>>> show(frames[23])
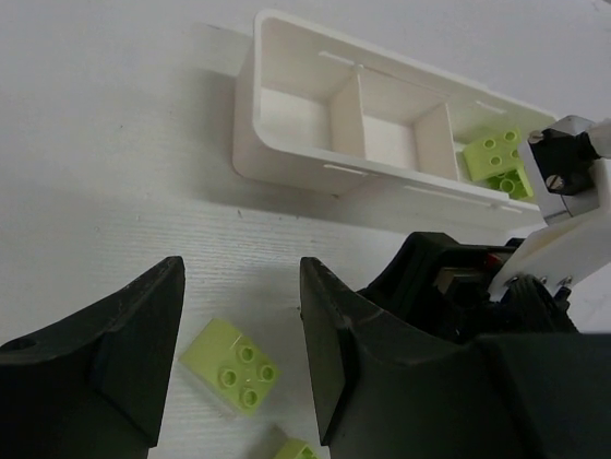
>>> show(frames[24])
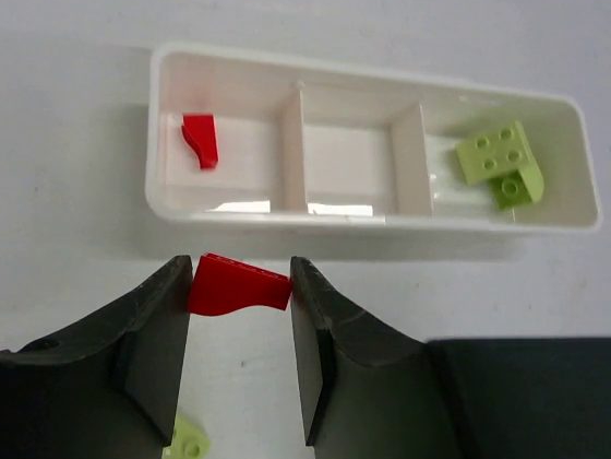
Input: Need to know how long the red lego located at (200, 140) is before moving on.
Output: about 3.5 cm
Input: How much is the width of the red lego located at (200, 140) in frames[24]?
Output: about 1.8 cm
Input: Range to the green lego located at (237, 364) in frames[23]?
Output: about 23.2 cm
